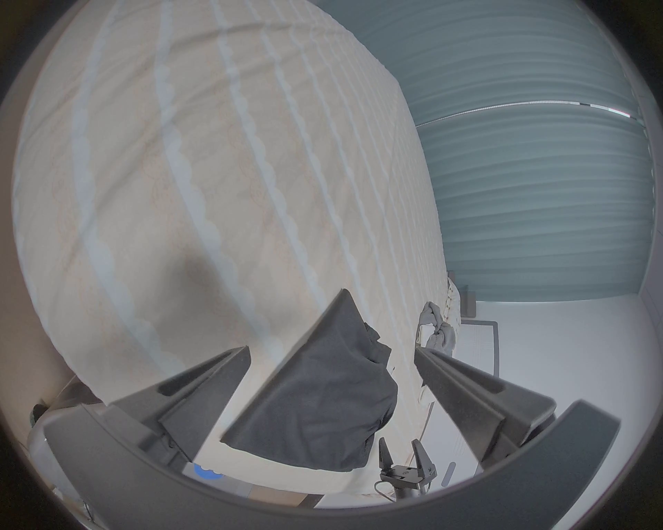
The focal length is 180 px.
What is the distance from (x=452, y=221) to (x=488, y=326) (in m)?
0.979

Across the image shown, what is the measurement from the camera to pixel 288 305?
6.87 inches

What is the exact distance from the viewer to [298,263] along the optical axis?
0.612 feet

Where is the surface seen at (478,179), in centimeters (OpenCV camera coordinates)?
(111.0, -64.2, 102.1)

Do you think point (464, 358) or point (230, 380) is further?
point (464, 358)

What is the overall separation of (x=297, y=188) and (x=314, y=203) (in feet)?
0.092

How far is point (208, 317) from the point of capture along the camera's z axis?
0.376ft

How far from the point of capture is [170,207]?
9.5 cm

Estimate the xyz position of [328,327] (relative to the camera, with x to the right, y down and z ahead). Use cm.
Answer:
(-0.2, 7.1, 19.7)

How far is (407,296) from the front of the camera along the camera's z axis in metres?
0.456

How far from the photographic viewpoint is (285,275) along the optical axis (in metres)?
0.173

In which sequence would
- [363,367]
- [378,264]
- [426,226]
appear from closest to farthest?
1. [363,367]
2. [378,264]
3. [426,226]

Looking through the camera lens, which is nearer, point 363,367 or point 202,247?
point 202,247

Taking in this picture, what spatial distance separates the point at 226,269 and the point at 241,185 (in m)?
0.073

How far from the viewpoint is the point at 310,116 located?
7.97 inches

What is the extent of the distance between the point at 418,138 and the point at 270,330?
1254 millimetres

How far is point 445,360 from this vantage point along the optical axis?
6.9 centimetres

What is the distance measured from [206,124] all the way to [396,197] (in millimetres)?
412

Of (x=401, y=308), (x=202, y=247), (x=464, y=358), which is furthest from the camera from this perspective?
(x=464, y=358)

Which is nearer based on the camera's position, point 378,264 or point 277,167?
point 277,167

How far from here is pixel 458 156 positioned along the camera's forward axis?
3.340ft

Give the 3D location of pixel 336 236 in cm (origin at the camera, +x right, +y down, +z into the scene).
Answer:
(0.9, -3.7, 23.5)

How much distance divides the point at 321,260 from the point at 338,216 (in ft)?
0.233
